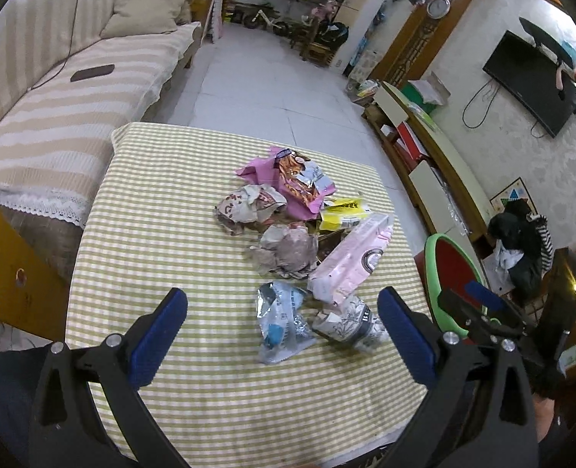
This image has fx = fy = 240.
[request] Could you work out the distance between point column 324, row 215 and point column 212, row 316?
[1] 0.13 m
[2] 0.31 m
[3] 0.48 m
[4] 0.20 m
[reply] 4
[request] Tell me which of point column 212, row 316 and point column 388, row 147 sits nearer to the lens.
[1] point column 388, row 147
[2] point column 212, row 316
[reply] 2
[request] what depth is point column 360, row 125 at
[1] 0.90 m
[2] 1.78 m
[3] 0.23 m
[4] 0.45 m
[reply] 2
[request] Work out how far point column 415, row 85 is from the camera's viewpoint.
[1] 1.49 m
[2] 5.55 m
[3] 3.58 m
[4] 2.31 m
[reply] 1
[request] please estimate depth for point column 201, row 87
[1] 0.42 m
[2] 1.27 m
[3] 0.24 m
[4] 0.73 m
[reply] 2
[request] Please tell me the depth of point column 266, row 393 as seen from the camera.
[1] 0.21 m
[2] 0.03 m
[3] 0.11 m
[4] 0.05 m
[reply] 1
